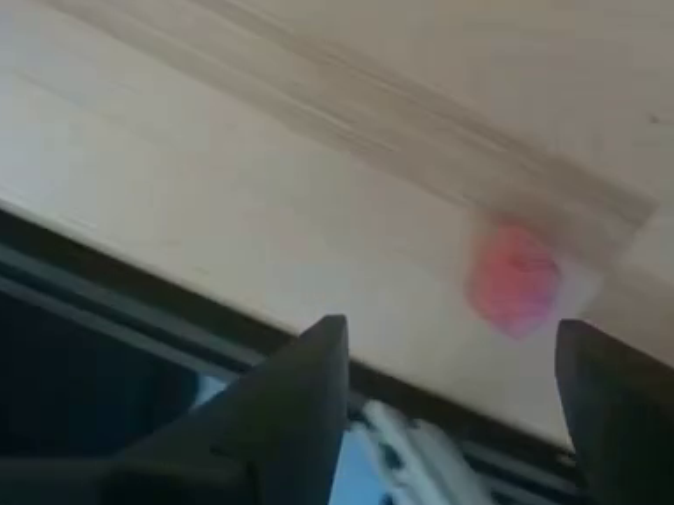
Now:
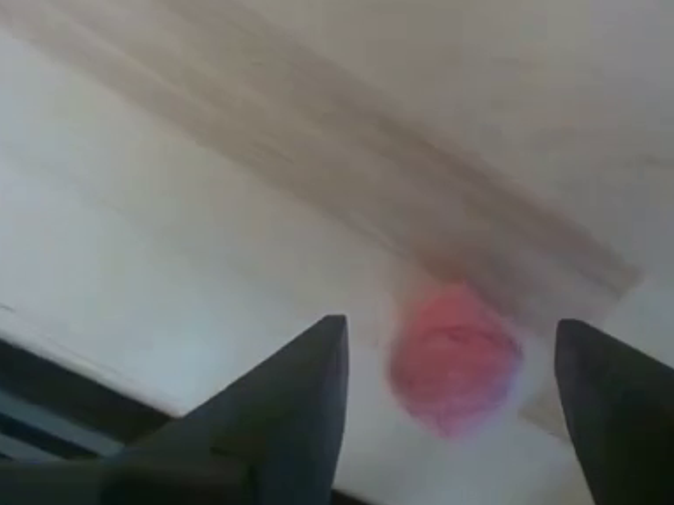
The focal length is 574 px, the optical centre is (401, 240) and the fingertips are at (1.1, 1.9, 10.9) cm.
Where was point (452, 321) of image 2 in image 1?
[509, 253]
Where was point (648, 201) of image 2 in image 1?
[657, 151]
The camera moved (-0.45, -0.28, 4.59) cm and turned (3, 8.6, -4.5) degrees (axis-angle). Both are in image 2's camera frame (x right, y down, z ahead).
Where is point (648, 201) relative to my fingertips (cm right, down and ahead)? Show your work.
In image 1: (657, 151)
Lens distortion: small
Without the rotation = (657, 151) rotated by (-3, -8.6, 4.5) degrees = (563, 201)
Shift in x = 563 − 648 = -85 px
Pixels from centre = 563 − 401 = 162 px
Depth = (focal length × move right − pixels from centre × move ahead) ÷ shift = (574 × (-0.45) − 162 × 4.59) ÷ (-85) = (-258.3 − 743.58) ÷ (-85) = -1001.88 ÷ (-85) = 11.8 cm
Right of the camera = (x − centre x) × depth ÷ focal length = (648 − 401) × 11.8 ÷ 574 = 5.1 cm
Down from the camera = (y − centre y) × depth ÷ focal length = (201 − 240) × 11.8 ÷ 574 = -0.8 cm
Offset = (right, down, depth) − fingertips = (5.1, -0.8, 11.8) − (1.1, 1.9, 10.9) = (4.0, -2.7, 0.9) cm
Between the fingers? no
